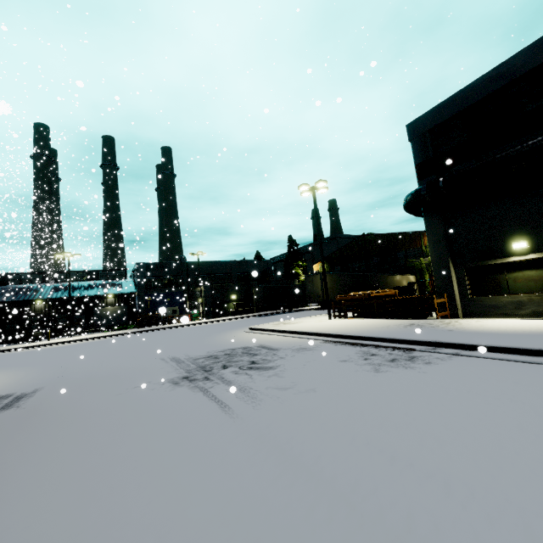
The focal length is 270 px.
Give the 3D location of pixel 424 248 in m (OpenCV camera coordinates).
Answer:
(18.35, -2.80, 32.53)

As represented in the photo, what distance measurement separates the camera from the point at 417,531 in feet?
7.70

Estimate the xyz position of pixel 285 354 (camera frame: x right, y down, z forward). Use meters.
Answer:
(0.54, 3.18, 10.44)

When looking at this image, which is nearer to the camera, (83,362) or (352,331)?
(352,331)

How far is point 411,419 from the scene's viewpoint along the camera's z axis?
4309mm

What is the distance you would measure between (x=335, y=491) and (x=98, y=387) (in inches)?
331

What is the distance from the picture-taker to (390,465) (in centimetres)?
326

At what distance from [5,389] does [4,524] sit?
9636mm

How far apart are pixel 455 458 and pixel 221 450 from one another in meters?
3.07

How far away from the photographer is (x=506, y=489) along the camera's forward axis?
8.91ft

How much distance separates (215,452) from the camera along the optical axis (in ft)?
13.1

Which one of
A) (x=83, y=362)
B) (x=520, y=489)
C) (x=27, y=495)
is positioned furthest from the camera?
(x=83, y=362)

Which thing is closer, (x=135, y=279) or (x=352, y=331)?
(x=352, y=331)

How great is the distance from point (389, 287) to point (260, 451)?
30.1 m

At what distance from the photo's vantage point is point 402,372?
6.67 meters

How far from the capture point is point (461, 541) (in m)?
2.21

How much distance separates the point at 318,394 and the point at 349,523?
3338mm

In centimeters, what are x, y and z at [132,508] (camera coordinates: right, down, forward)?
(-154, 263, 301)

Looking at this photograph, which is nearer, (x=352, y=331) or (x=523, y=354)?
(x=523, y=354)

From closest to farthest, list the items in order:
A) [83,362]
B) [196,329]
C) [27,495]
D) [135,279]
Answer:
[27,495] → [83,362] → [196,329] → [135,279]

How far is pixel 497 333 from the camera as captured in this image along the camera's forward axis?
8836mm

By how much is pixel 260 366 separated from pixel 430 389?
16.3ft

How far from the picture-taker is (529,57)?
11.0 metres
